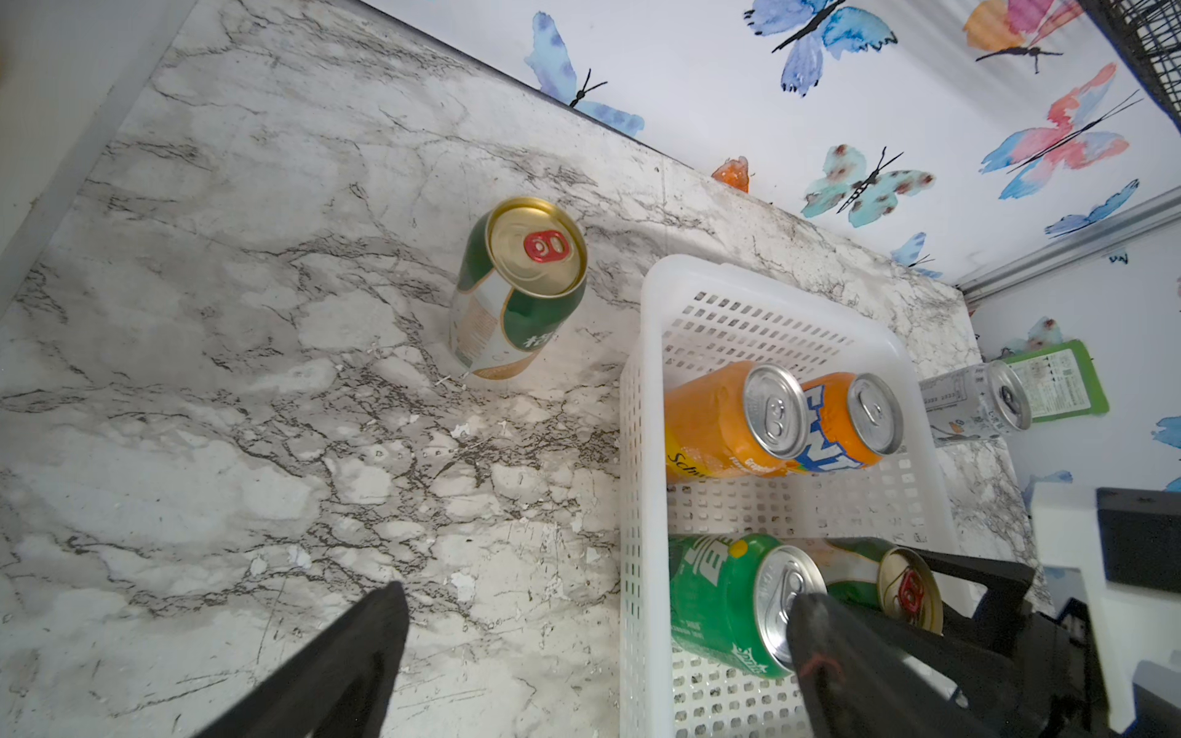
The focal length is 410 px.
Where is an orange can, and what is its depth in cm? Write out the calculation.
Position in the image: (735, 421)
Opposite edges: (730, 364), (738, 475)
Span in pixels = √((738 - 730)² + (475 - 364)²) = 111 px
Physical span ≈ 6.1 cm
Depth = focal length × physical span / span in pixels = 410 × 6.1 / 111 = 22.5 cm
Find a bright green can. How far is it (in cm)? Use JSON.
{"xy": [735, 577], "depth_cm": 20.3}
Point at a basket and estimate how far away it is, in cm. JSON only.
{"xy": [719, 313], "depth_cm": 29.9}
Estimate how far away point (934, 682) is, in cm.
21.2
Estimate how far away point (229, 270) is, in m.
0.24
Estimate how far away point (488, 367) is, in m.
0.27
